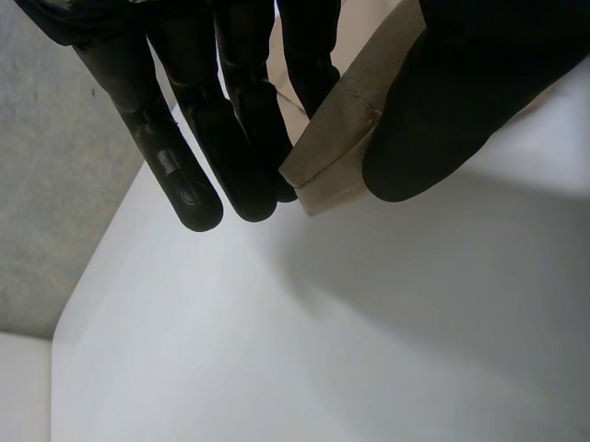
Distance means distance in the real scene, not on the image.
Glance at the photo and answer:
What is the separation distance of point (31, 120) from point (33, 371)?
325mm

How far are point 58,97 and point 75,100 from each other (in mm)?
19

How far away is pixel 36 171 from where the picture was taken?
0.480 meters

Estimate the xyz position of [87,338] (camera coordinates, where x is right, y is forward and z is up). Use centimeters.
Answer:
(-24.7, 42.5, -13.6)

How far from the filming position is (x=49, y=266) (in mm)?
520

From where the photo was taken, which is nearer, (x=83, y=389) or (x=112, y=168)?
(x=83, y=389)

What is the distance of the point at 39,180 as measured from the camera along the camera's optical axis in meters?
0.485

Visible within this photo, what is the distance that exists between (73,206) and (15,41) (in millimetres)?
212

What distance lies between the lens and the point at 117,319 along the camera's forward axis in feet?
1.255

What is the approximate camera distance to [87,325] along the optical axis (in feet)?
1.450

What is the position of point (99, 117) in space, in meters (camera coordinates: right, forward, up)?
(-0.274, 0.501, 0.149)

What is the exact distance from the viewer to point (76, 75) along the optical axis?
18.65 inches

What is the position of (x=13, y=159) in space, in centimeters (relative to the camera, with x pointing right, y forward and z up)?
(-36.5, 46.4, 8.3)

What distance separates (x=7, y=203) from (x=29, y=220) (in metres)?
0.033

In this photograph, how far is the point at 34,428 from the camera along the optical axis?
0.394 m

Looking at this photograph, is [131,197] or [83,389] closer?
[83,389]

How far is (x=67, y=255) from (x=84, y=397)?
241 mm

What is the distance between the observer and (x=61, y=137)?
484 millimetres

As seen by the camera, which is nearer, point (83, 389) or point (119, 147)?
point (83, 389)

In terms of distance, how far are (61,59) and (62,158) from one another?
12.8 cm

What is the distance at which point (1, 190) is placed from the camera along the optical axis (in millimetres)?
466
